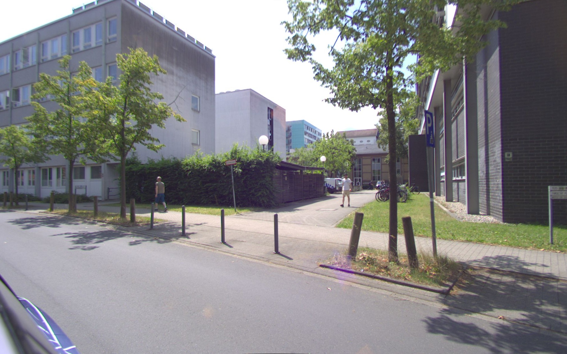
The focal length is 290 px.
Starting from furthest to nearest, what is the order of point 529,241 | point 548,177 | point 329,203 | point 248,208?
1. point 329,203
2. point 248,208
3. point 548,177
4. point 529,241

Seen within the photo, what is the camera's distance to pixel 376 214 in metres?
11.8

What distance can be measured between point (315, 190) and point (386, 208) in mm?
11609

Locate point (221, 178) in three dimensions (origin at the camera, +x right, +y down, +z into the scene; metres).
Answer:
(-3.36, 0.15, 17.01)

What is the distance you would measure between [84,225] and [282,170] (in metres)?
11.0

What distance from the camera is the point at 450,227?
8450mm

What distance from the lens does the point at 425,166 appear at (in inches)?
1386

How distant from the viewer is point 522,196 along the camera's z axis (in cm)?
936

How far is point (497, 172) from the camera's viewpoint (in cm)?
1017

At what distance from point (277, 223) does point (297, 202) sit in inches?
410

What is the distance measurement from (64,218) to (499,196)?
666 inches

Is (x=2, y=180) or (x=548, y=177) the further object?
(x=2, y=180)

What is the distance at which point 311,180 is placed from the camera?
80.1 ft

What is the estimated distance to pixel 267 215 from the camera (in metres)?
12.8

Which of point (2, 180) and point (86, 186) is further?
point (2, 180)

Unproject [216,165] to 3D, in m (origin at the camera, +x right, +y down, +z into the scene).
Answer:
(-3.58, -0.60, 16.98)

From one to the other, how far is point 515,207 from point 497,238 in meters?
3.43

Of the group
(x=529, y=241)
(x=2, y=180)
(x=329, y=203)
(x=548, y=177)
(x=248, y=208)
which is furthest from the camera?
(x=2, y=180)

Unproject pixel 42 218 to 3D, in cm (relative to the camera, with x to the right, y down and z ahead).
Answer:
(-1024, 178, 1274)

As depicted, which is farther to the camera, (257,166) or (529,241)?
(257,166)

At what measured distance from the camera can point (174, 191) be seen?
60.3ft

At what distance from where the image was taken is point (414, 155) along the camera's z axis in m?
35.7

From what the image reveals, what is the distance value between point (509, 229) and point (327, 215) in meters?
5.88
